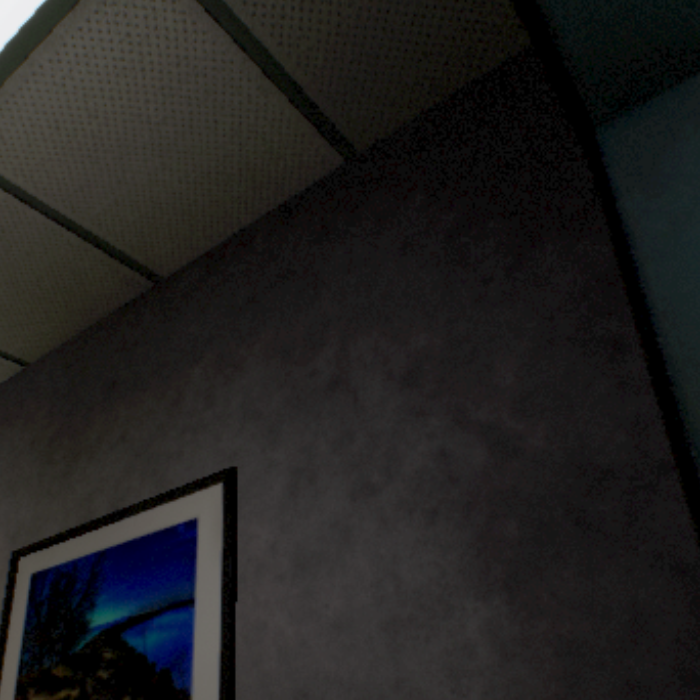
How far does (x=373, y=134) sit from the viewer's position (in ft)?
7.57

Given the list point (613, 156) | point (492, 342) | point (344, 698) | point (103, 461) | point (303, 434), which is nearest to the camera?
point (613, 156)

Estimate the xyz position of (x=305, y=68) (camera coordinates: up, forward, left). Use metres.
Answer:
(0.81, 2.10, 0.13)

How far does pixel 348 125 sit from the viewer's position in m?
2.27

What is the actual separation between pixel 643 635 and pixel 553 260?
92 cm

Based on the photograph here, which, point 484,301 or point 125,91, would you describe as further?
point 125,91

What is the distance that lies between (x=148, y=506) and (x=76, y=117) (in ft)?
4.17

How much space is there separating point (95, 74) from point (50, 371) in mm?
1559

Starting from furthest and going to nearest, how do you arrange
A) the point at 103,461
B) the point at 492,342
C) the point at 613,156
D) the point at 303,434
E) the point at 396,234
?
the point at 103,461 → the point at 396,234 → the point at 303,434 → the point at 492,342 → the point at 613,156

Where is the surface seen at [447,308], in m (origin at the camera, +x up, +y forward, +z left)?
(0.10, 1.84, -0.27)

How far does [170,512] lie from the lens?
2.17 metres

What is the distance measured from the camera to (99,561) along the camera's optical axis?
2294 millimetres

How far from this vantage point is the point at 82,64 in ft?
6.70

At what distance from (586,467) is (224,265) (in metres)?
1.65

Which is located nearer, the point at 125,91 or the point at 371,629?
the point at 371,629

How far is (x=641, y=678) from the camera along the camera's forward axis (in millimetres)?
1165

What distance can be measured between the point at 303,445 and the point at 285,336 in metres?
0.42

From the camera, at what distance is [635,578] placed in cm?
125

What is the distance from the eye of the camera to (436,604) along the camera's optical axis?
4.83 ft

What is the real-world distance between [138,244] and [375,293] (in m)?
1.12

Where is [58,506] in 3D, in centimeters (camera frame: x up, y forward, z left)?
(-66, 262, 121)

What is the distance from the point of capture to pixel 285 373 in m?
2.13

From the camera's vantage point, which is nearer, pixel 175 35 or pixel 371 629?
pixel 371 629
